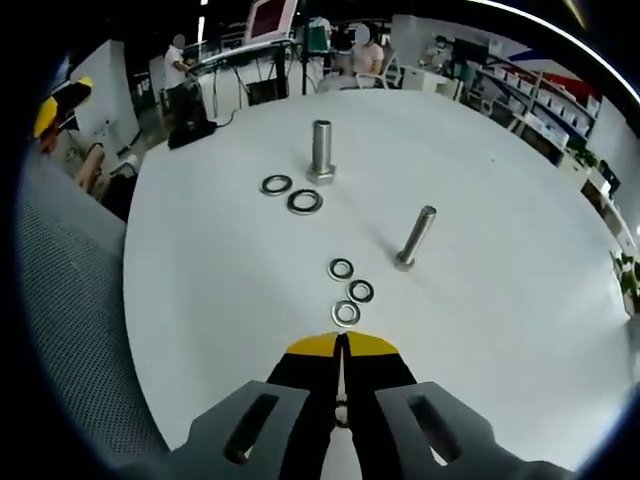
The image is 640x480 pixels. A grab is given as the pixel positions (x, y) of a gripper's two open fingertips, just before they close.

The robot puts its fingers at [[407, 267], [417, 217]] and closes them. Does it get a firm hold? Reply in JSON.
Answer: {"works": true}

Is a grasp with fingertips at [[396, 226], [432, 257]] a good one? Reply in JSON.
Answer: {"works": true}

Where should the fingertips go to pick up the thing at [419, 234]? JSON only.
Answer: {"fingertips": [[385, 230], [443, 252]]}

